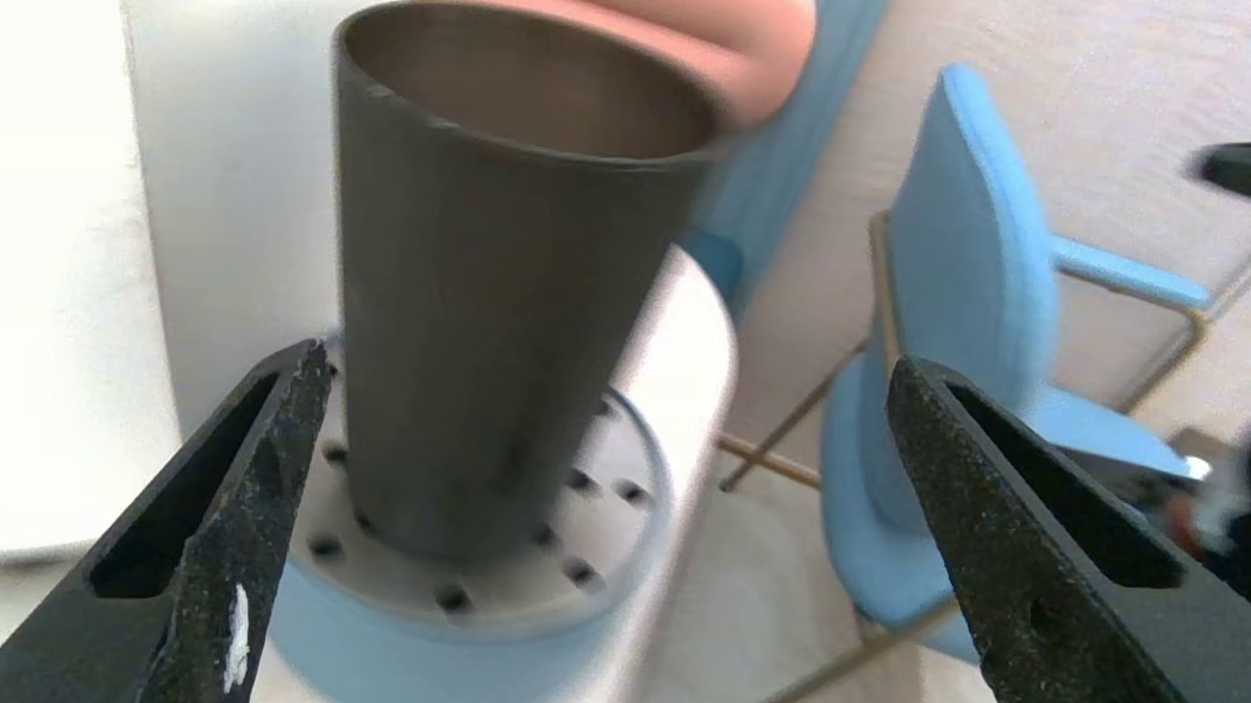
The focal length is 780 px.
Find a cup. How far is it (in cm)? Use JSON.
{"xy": [490, 292], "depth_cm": 15.0}
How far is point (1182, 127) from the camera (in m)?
0.975
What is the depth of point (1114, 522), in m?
0.094
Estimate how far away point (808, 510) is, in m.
1.423
